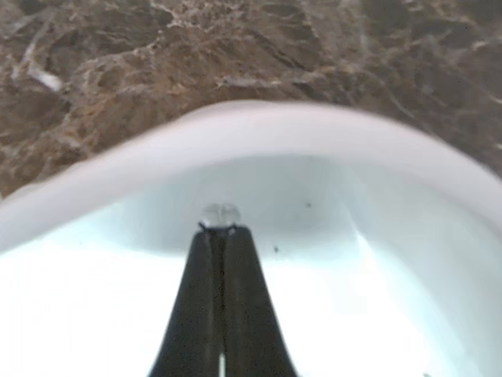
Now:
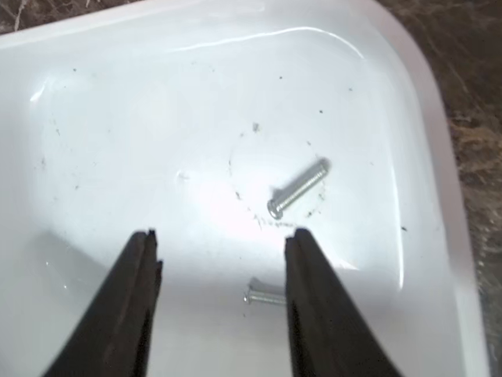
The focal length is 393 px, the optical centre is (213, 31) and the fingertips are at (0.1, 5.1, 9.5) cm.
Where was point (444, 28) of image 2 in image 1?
[407, 78]
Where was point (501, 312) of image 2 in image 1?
out of view
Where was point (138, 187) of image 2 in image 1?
out of view
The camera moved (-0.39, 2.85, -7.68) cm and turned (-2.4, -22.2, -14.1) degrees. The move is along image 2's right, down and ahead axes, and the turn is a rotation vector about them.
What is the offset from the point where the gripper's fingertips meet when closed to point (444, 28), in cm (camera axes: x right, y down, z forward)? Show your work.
Match in image 1: (407, 78)
Lens distortion: small
Without the rotation = (407, 78) rotated by (2.4, 22.2, 14.1) degrees = (627, 158)
Disparity in x = 627 - 444 = 183 px
Pixels from centre = 627 - 213 = 414 px
Depth = (focal length * move right - pixels from centre * move ahead) / disparity = (393 * (-0.39) - 414 * (-7.68)) / 183 = (-153.27 - (-3179.52)) / 183 = 3026.25 / 183 = 16.5 cm
Right of the camera = (x - centre x) * depth / focal length = (444 - 213) * 16.5 / 393 = 9.7 cm
Down from the camera = (y - centre y) * depth / focal length = (28 - 31) * 16.5 / 393 = -0.1 cm
From the fingertips = (right, down, depth) - fingertips = (9.7, -0.1, 16.5) - (0.1, 5.1, 9.5) = (9.6, -5.2, 7.0) cm
Would the fingertips close on that exact spot? no
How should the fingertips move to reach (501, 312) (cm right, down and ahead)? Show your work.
Match in image 1: out of view, so can't triangulate
Estimated depth ~ 15.7 cm
Right of the camera ~ 11.5 cm
Down from the camera ~ 10.5 cm
From the fingertips = (right, down, depth) - fingertips = (11.5, 10.5, 15.7) - (0.1, 5.1, 9.5) = (11.4, 5.4, 6.2) cm
Would the fingertips close on that exact spot? no
